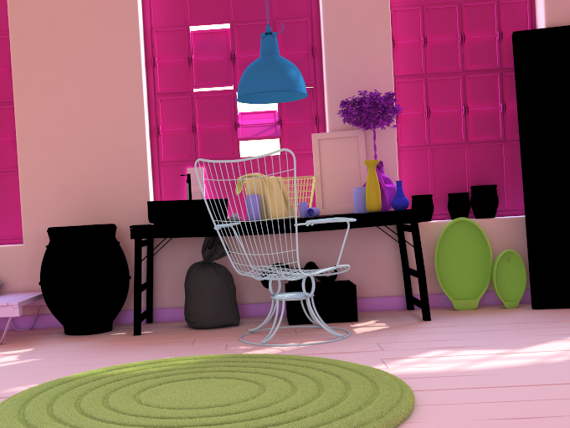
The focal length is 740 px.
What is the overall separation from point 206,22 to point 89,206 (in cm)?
185

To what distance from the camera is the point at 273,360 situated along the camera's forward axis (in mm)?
3992

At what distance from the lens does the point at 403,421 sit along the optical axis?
2939 mm

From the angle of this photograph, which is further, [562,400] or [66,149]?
[66,149]

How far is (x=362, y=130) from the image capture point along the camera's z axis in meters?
6.01

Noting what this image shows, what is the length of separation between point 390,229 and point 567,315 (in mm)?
1385

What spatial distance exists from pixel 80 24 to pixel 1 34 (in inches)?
30.5

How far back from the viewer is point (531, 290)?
19.1 ft

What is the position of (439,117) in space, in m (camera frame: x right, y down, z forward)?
(1.29, -0.81, 6.39)

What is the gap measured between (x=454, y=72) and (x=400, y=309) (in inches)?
80.2

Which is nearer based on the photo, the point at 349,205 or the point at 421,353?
the point at 421,353

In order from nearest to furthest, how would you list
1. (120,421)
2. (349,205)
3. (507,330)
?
(120,421) → (507,330) → (349,205)

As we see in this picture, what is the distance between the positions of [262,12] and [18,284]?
308 cm

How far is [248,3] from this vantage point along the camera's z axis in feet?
20.8

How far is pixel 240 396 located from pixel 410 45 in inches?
159

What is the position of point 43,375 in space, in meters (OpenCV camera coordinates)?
(-1.38, 0.92, 4.11)

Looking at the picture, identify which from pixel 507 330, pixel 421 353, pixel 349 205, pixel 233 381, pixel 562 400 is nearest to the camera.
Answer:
pixel 562 400

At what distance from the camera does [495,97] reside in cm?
640

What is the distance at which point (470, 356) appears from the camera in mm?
4157

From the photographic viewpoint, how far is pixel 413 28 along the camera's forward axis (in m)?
6.38

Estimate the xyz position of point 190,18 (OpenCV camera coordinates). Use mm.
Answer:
(-807, -1658, 6331)

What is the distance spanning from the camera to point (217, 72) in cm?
628

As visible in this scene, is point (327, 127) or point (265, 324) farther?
point (327, 127)
